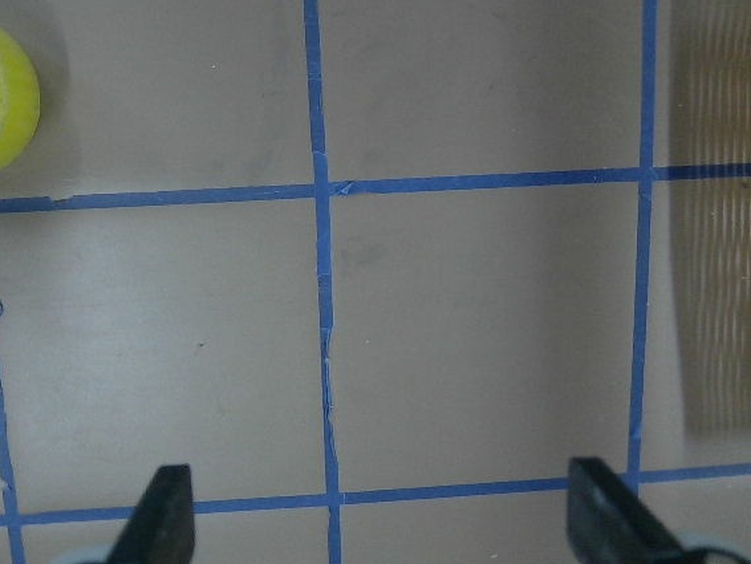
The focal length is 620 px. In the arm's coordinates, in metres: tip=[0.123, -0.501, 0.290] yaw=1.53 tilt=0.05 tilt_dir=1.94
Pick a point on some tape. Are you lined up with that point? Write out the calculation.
Tape: at (4, 122)
Spot straight below the gripper: (329, 295)
Error right in the picture ≈ -0.198 m
Error up in the picture ≈ 0.122 m
Picture right, in the arm's axes = (cos(yaw), sin(yaw)) = (cos(1.53), sin(1.53)) = (0.041, 0.999)
Picture up, in the arm's axes = (-sin(yaw), cos(yaw)) = (-0.999, 0.041)
Move = error right * picture right + error up * picture up = -0.198 * (0.041, 0.999) + 0.122 * (-0.999, 0.041) = (-0.130, -0.193) m
Goal = tip + move = (0.123, -0.501) + (-0.130, -0.193) = (-0.007, -0.694) m
Distance to move = sqrt((-0.130)^2 + (-0.193)^2) = 0.233 m
Lined up (within 0.02 m)? 0.233 >= 0.02, so no
